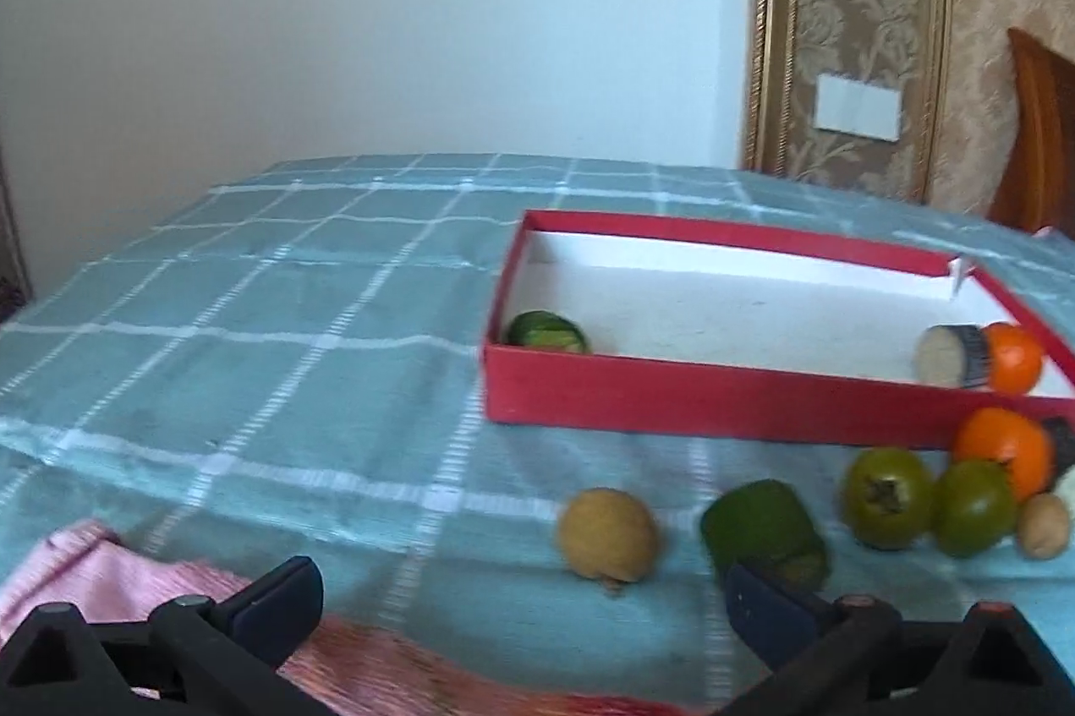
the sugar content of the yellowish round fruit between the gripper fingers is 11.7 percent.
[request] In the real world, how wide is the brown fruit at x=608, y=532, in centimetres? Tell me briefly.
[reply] Just about 3 cm.
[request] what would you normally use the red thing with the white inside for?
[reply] it's a box for holding or storing things.
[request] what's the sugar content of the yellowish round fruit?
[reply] 11.7 percent
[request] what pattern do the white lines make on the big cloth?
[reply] a grid of squares
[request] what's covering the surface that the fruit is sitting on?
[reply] a blue-green cloth
